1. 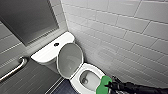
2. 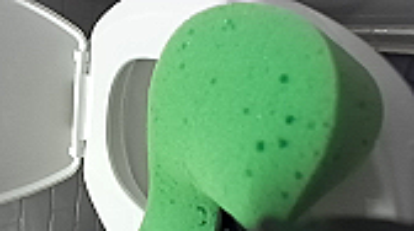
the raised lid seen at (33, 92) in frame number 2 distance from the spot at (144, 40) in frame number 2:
23.7cm.
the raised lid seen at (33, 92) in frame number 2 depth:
36.8cm.
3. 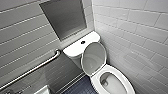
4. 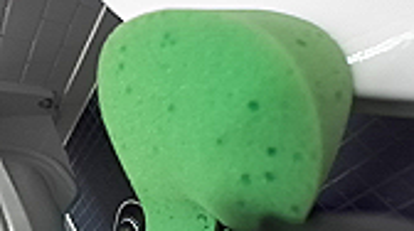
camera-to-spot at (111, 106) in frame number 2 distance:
38.0cm.
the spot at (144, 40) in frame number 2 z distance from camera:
28.5cm.
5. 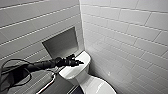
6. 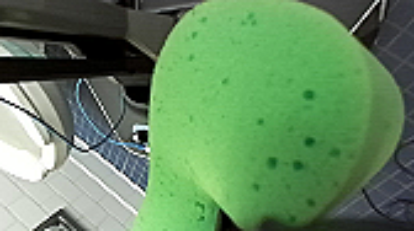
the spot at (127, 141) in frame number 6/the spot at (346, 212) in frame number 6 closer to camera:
The spot at (127, 141) in frame number 6.
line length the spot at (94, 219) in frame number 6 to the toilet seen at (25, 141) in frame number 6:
50.4cm.
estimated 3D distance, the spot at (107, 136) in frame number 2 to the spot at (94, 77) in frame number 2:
10.7cm.
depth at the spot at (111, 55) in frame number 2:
33.9cm.
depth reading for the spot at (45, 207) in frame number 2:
67.2cm.
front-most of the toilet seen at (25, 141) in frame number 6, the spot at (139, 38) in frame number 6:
The spot at (139, 38) in frame number 6.
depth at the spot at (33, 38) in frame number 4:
59.3cm.
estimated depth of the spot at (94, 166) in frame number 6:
110.4cm.
